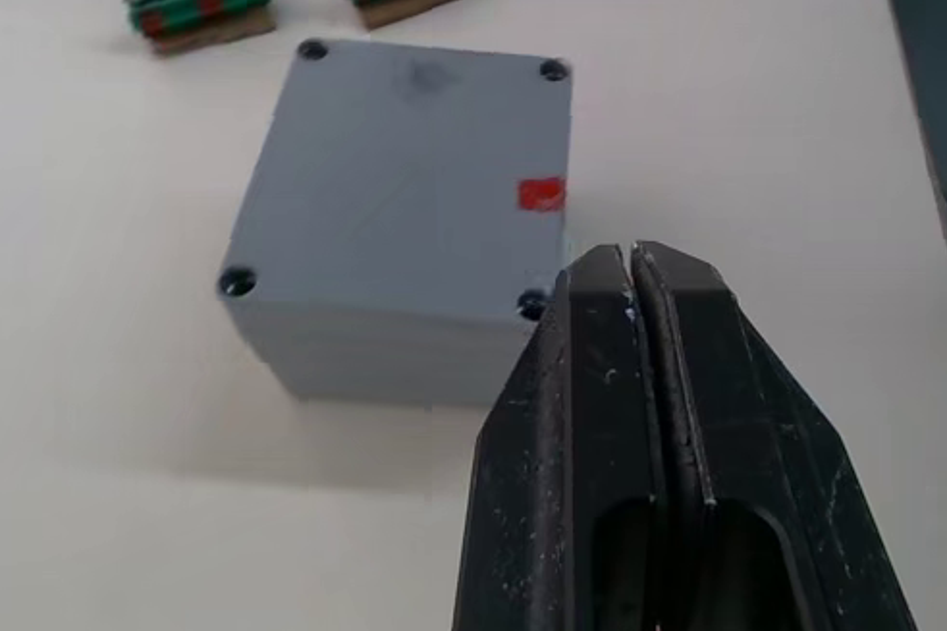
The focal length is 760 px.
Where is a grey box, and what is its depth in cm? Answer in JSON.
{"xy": [398, 222], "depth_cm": 16.5}
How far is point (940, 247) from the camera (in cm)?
24.2
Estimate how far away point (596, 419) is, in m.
0.06
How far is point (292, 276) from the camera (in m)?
0.16
